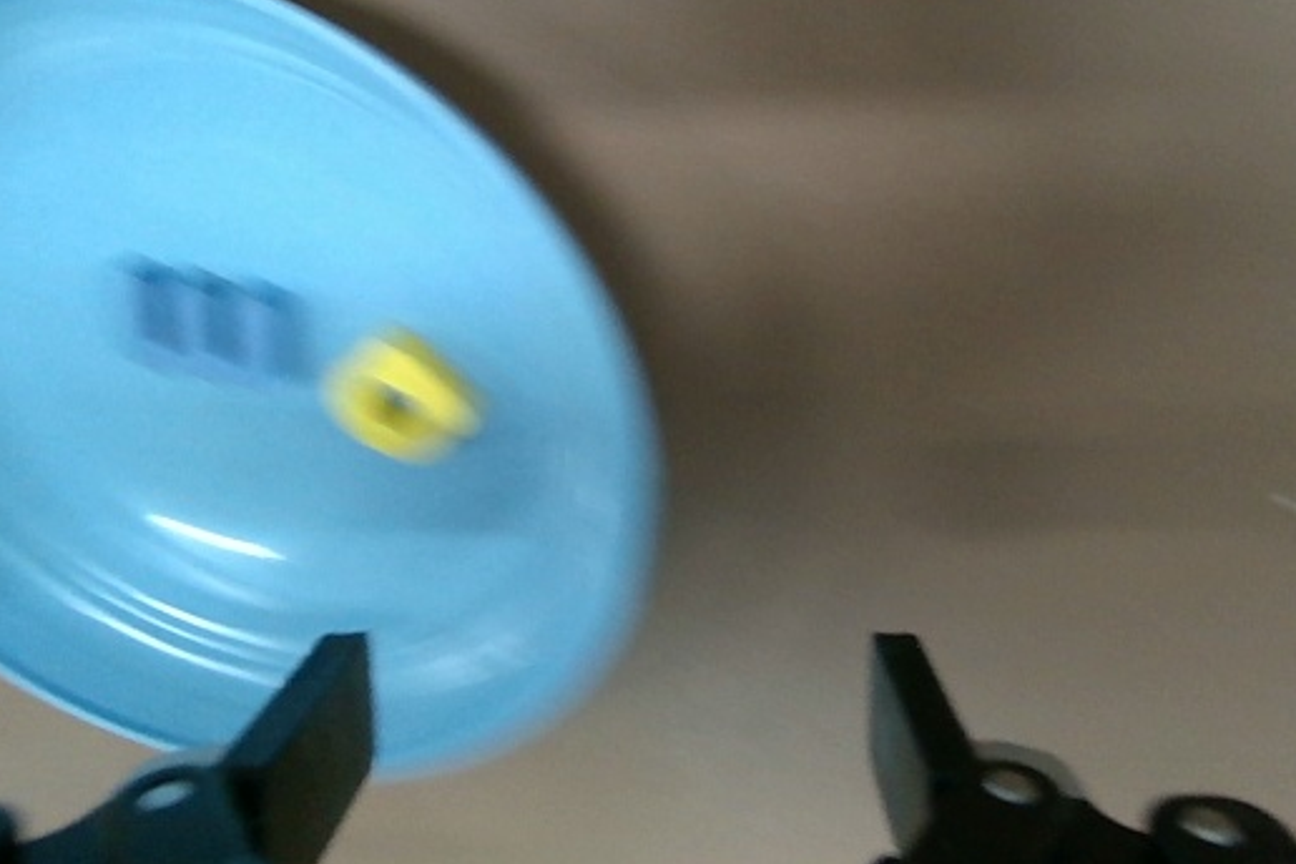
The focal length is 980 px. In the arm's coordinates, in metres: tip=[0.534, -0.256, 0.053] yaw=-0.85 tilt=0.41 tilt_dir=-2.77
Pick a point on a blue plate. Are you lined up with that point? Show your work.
Blue plate: pixel (23, 61)
Where the gripper would land: (674, 455)
Error right in the image: about -0.124 m
Error up in the image: about 0.088 m
Image right, in the arm's axes = (cos(yaw), sin(yaw)) = (cos(-0.85), sin(-0.85)) = (0.660, -0.751)
Image up, in the arm's axes = (-sin(yaw), cos(yaw)) = (0.751, 0.660)
Move = error right * image right + error up * image up = -0.124 * (0.660, -0.751) + 0.088 * (0.751, 0.660) = (-0.016, 0.151) m
New position = tip + move = (0.534, -0.256) + (-0.016, 0.151) = (0.518, -0.105) m
Distance to move = sqrt((-0.016)^2 + 0.151^2) = 0.152 m
Lined up (within 0.02 m)? 0.152 >= 0.02, so no
